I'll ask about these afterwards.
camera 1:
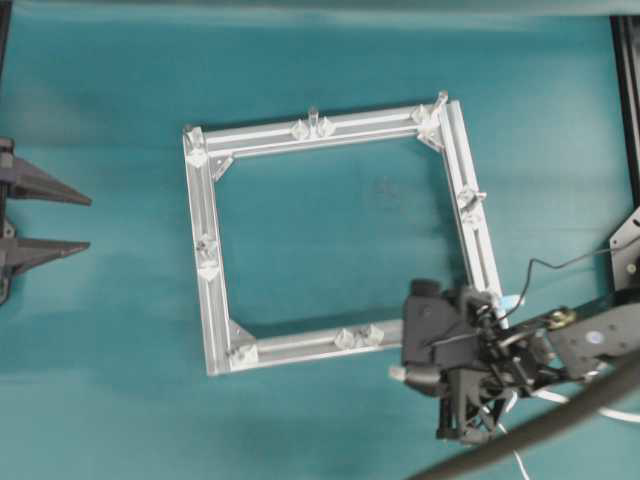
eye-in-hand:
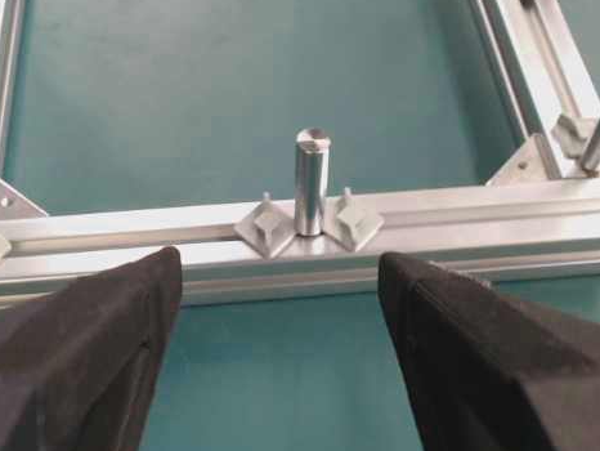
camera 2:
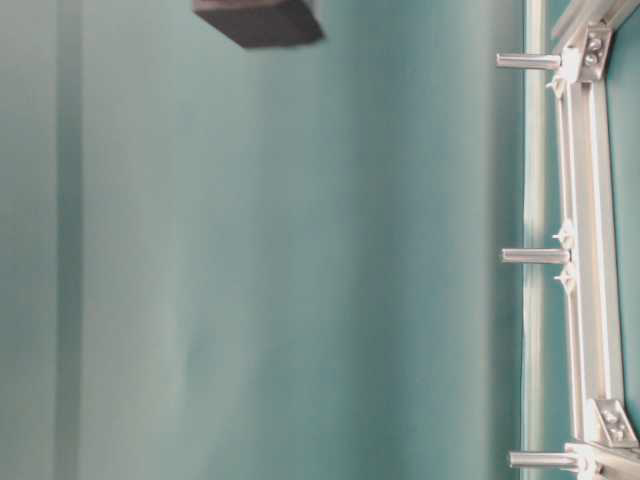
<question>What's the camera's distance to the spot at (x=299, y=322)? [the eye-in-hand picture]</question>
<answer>About 332 mm</answer>
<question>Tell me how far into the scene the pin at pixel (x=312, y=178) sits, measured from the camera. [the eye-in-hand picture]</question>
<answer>About 292 mm</answer>
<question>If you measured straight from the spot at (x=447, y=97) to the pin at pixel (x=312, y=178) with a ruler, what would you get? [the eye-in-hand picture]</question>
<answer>About 140 mm</answer>
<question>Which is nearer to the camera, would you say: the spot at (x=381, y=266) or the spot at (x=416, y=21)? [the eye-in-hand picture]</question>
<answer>The spot at (x=381, y=266)</answer>
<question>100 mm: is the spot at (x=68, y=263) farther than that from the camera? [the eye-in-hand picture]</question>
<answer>Yes</answer>
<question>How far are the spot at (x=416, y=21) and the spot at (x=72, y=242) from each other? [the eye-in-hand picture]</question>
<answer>About 223 mm</answer>
